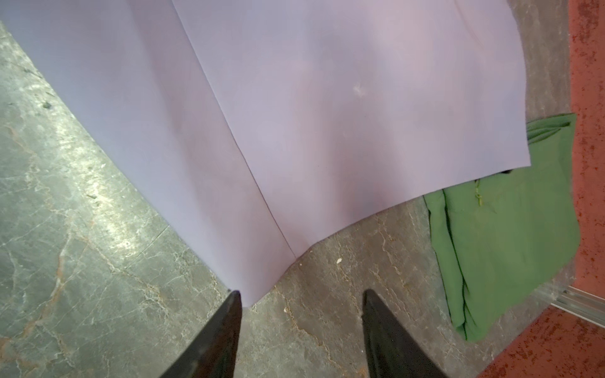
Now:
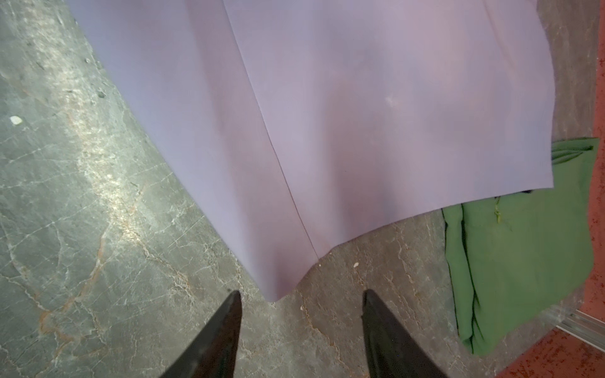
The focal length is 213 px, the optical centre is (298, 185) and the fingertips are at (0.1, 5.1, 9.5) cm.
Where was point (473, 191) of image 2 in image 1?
[453, 176]
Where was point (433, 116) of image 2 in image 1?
[405, 103]
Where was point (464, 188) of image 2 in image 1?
[443, 173]
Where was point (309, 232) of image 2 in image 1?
[285, 232]
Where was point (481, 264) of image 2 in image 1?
[467, 249]
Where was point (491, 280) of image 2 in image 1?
[478, 264]
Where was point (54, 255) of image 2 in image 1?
[8, 279]
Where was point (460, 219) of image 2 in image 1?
[443, 205]
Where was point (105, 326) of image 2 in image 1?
[72, 348]
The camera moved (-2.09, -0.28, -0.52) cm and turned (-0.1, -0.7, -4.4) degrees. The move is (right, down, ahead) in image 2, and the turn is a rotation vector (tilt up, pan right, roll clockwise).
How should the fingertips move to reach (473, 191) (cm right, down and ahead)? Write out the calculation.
Match in image 1: (453, 176)
Lens distortion: small
Corrected for the turn = (453, 176) rotated by (0.1, 0.7, 4.4) degrees = (457, 188)
Shift in x = 457 - 473 = -16 px
Pixels from centre = 457 - 298 = 159 px
Depth = (focal length * move right - pixels from centre * move ahead) / shift = (213 * (-2.09) - 159 * (-0.52)) / (-16) = (-445.17 - (-82.68)) / (-16) = -362.49 / (-16) = 22.7 cm
Right of the camera = (x - centre x) * depth / focal length = (473 - 298) * 22.7 / 213 = 18.7 cm
Down from the camera = (y - centre y) * depth / focal length = (191 - 185) * 22.7 / 213 = 0.6 cm
From the fingertips = (right, down, depth) - fingertips = (18.7, 0.6, 22.7) - (0.1, 5.1, 9.5) = (18.6, -4.5, 13.2) cm
Between the fingers? no
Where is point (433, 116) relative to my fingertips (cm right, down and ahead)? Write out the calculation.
Match in image 1: (405, 103)
Lens distortion: small
Corrected for the turn = (405, 103) rotated by (0.1, 0.7, 4.4) degrees = (414, 111)
Shift in x = 414 - 433 = -19 px
Pixels from centre = 414 - 298 = 116 px
Depth = (focal length * move right - pixels from centre * move ahead) / shift = (213 * (-2.09) - 116 * (-0.52)) / (-19) = (-445.17 - (-60.32)) / (-19) = -384.85 / (-19) = 20.3 cm
Right of the camera: about 12.8 cm
Down from the camera: about -6.1 cm
From the fingertips = (right, down, depth) - fingertips = (12.8, -6.1, 20.3) - (0.1, 5.1, 9.5) = (12.7, -11.2, 10.8) cm
Between the fingers? no
